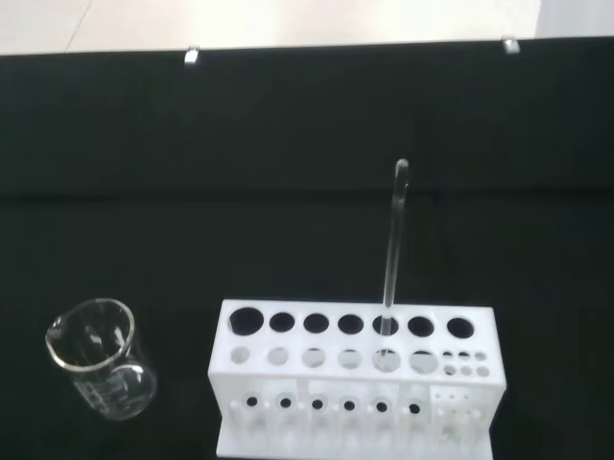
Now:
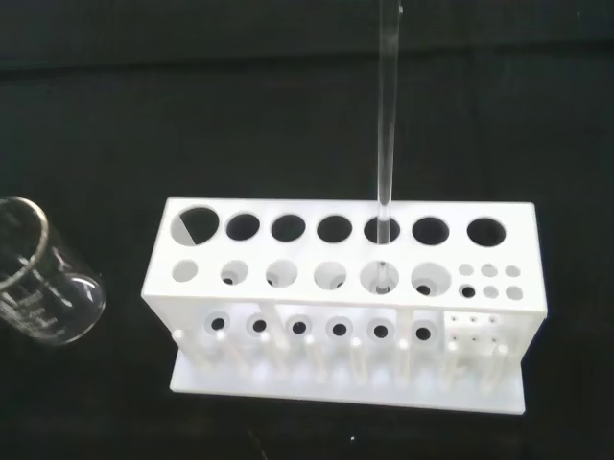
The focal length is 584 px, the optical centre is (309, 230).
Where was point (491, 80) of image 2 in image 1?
[456, 213]
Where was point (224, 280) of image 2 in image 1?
[271, 362]
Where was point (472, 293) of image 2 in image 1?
[453, 372]
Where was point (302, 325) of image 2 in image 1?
[319, 402]
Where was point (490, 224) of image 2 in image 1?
[463, 322]
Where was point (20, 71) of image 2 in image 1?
[78, 195]
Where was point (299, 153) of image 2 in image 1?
[310, 266]
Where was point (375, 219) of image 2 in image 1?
[380, 317]
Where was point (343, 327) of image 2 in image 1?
[352, 403]
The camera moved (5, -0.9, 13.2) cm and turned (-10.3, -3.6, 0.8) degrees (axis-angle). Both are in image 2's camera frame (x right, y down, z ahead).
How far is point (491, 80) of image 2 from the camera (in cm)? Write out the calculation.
Same point in image 1: (456, 213)
Lens distortion: small
Without the rotation = (456, 213) rotated by (10.3, 3.6, -0.8) degrees = (499, 102)
Parallax in y = 102 - 80 = 22 px
Pixels from centre = 102 - 230 = -128 px
Depth = (focal length * move down - pixels from centre * move ahead) / parallax = (584 * (-0.9) - (-128) * 13.2) / 22 = (-525.6 - (-1689.6)) / 22 = 1164 / 22 = 52.9 cm
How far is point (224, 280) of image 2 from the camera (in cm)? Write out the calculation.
Same point in image 1: (271, 362)
Lens distortion: small
Without the rotation = (271, 362) rotated by (10.3, 3.6, -0.8) degrees = (309, 255)
Parallax in x = 309 - 224 = 85 px
Pixels from centre = 309 - 309 = 0 px
Depth = (focal length * move right - pixels from centre * move ahead) / parallax = (584 * 5 - 0 * 13.2) / 85 = (2920 - 0) / 85 = 2920 / 85 = 34.4 cm
